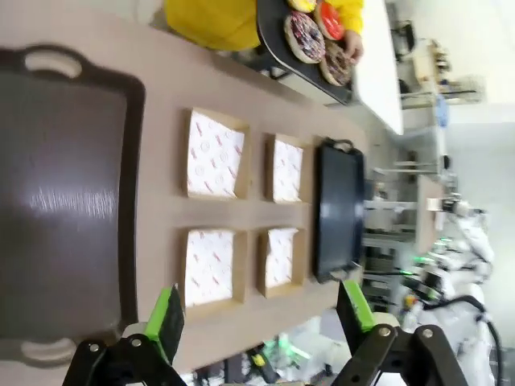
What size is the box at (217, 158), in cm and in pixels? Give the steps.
True size ≈ 15.5 cm
Opposite edges: (217, 199), (218, 113)
Size in the image = √((218 - 217)² + (199 - 113)²) = 86 px
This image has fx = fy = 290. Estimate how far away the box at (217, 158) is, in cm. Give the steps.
Distance from the camera = focal length · true size / size in the image = 290 · 15.5 / 86 = 52.3 cm
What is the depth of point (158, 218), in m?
0.431
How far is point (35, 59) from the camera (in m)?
0.268
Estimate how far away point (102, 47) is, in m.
0.344
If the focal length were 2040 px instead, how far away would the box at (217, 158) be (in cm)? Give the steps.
Distance from the camera = focal length · true size / size in the image = 2040 · 15.5 / 86 = 367.7 cm
